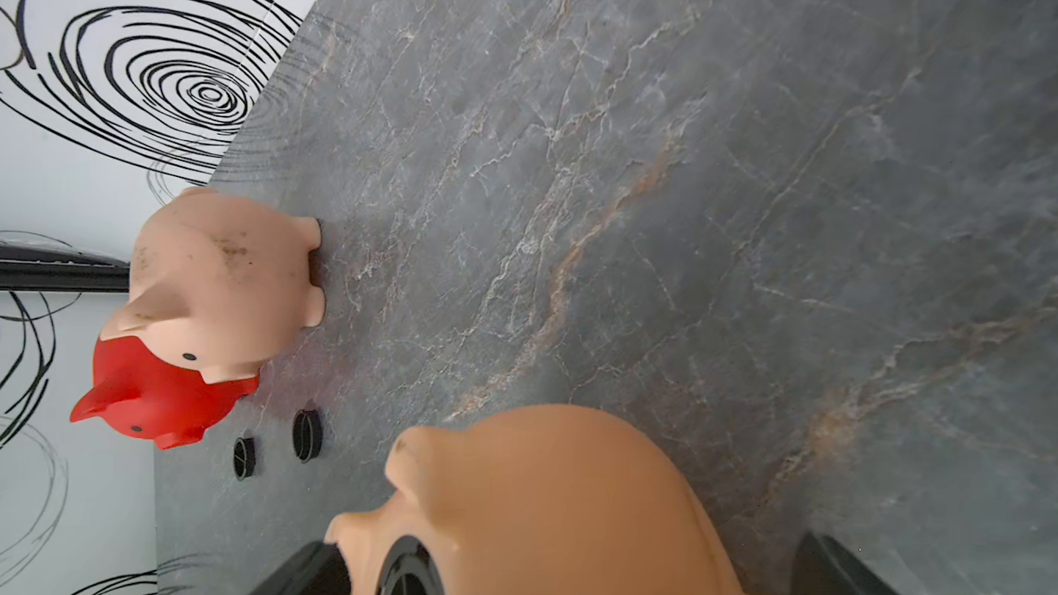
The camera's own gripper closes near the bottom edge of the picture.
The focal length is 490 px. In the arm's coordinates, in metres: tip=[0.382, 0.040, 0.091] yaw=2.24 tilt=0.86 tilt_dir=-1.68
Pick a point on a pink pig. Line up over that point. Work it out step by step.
Pink pig: at (223, 297)
Going straight down, the gripper lands at: (750, 477)
Error right in the image ≈ -0.294 m
Error up in the image ≈ 0.060 m
Image right, in the arm's axes = (cos(yaw), sin(yaw)) = (cos(2.24), sin(2.24)) = (-0.620, 0.784)
Image up, in the arm's axes = (-sin(yaw), cos(yaw)) = (-0.784, -0.620)
Move = error right * image right + error up * image up = -0.294 * (-0.620, 0.784) + 0.060 * (-0.784, -0.620) = (0.135, -0.268) m
Goal = tip + move = (0.382, 0.040) + (0.135, -0.268) = (0.517, -0.228) m
Length of the move = sqrt(0.135^2 + (-0.268)^2) = 0.300 m
Lined up before the move (within 0.02 m)? 0.300 >= 0.02, so no
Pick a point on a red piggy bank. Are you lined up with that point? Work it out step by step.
Red piggy bank: at (159, 405)
Going straight down, the gripper lands at: (750, 477)
Error right in the image ≈ -0.427 m
Error up in the image ≈ -0.011 m (measured in the arm's xy plane; from this camera angle, the point appears above the landing spot)
Image right, in the arm's axes = (cos(yaw), sin(yaw)) = (cos(2.24), sin(2.24)) = (-0.620, 0.784)
Image up, in the arm's axes = (-sin(yaw), cos(yaw)) = (-0.784, -0.620)
Move = error right * image right + error up * image up = -0.427 * (-0.620, 0.784) + (-0.011) * (-0.784, -0.620) = (0.273, -0.328) m
Goal = tip + move = (0.382, 0.040) + (0.273, -0.328) = (0.655, -0.288) m
Length of the move = sqrt(0.273^2 + (-0.328)^2) = 0.427 m
Lined up (within 0.02 m)? 0.427 >= 0.02, so no
